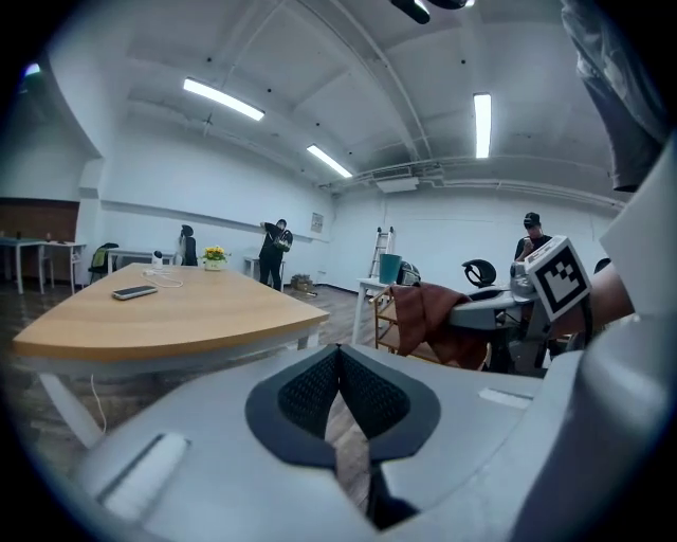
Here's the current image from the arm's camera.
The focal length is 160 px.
**How far into the scene is the cloth at (430, 319), counting from the camera? Round it. Reply in plain English.**
The range from the camera to the cloth at (430, 319) is 0.2 meters.

**depth of the surface at (250, 234)
Round it. Reply in plain English.**
Relative to the camera, the surface at (250, 234) sits at a depth of 3.2 meters.

**Which is further off, the surface at (224, 203) or the surface at (371, 247)? Reply in plain English.**
From the camera's viewpoint, the farther of the surface at (224, 203) and the surface at (371, 247) is the surface at (371, 247).

**What is the direct line distance between the cloth at (430, 319) and the surface at (237, 249)? Round it. Reply in plain English.**
A straight line from the cloth at (430, 319) to the surface at (237, 249) would be 3.7 meters long.

**If I'm looking through this camera, how far away is the surface at (237, 249)? Round it. Reply in plain English.**
The depth at the surface at (237, 249) is 3.1 meters.

**Estimate how far from the lens the surface at (339, 332) is. Round it. Reply in plain English.**
The camera sees the surface at (339, 332) at a depth of 2.0 meters.

**what depth is the surface at (400, 292) at
Round it. Reply in plain English.**
In camera coordinates, the surface at (400, 292) has a depth of 0.2 meters.

**What's the range from the camera to the surface at (269, 196)? Round it. Reply in plain English.**
Along the camera's viewing axis, the surface at (269, 196) is 3.3 meters out.

